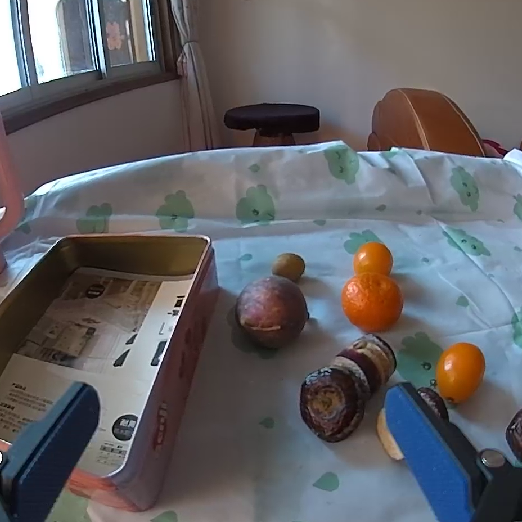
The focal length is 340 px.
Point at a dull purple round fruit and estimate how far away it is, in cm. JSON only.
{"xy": [271, 311], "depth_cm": 21.1}
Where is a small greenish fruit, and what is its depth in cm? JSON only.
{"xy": [288, 266], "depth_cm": 28.4}
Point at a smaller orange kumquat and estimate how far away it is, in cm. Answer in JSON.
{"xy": [373, 258], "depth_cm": 27.3}
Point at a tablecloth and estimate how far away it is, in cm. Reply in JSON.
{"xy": [307, 219], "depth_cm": 37.9}
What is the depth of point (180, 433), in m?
0.19
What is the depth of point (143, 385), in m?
0.21
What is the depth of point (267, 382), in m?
0.21
